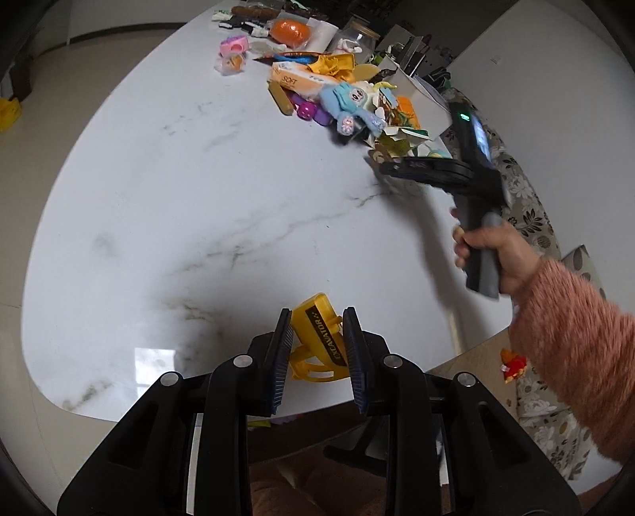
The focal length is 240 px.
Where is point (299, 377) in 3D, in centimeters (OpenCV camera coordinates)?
(-1.3, 7.5, 14.0)

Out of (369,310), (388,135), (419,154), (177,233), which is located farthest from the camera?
(419,154)

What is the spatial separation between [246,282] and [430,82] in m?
2.309

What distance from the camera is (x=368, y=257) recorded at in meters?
0.268

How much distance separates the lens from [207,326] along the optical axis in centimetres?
16.5

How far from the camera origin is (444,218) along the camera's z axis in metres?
0.398

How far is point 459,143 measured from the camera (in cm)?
20.6

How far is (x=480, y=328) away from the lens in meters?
0.326

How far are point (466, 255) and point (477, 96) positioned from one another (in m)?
2.077

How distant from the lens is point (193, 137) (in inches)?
8.85

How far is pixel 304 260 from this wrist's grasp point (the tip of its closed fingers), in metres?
0.103

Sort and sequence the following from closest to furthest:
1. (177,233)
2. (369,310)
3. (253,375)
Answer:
1. (253,375)
2. (177,233)
3. (369,310)

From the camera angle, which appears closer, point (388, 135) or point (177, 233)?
point (177, 233)

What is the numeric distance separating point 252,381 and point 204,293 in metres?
0.126

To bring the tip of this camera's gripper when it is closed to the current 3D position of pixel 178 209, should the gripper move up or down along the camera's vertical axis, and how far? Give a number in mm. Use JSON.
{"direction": "up", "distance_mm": 77}

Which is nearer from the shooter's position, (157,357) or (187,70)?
(157,357)

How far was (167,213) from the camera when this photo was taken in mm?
182

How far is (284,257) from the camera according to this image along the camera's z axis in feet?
0.722

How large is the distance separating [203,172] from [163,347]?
16.6 centimetres

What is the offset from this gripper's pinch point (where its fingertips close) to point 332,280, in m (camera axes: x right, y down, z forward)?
(0.012, -0.013, 0.103)

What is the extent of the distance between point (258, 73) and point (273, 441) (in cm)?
86.4

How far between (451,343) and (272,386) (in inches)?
11.55

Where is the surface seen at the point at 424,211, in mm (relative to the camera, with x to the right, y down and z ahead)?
(171, -75, 368)

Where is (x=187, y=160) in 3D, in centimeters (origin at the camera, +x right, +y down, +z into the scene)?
(-13.7, -10.0, 21.1)

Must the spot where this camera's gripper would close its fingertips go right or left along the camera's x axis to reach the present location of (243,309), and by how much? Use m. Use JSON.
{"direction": "left", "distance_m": 0.060}

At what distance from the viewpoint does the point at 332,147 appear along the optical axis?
1.066ft

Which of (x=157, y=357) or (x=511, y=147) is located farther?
(x=511, y=147)
